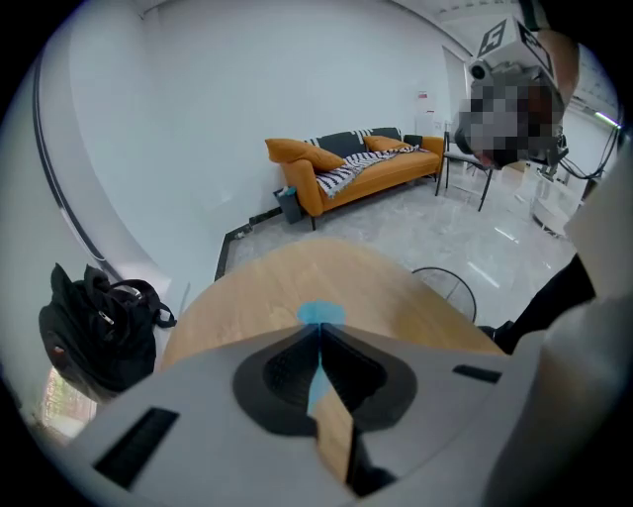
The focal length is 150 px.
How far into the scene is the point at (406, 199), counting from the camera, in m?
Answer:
1.256 metres.
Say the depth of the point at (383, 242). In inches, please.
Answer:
36.3 inches.
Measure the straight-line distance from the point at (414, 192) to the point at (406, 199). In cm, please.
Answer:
21.8 centimetres.
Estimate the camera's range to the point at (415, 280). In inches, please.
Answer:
8.0 inches.
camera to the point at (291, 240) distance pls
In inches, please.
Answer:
46.4 inches.
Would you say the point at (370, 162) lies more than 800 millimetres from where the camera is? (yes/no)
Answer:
Yes.
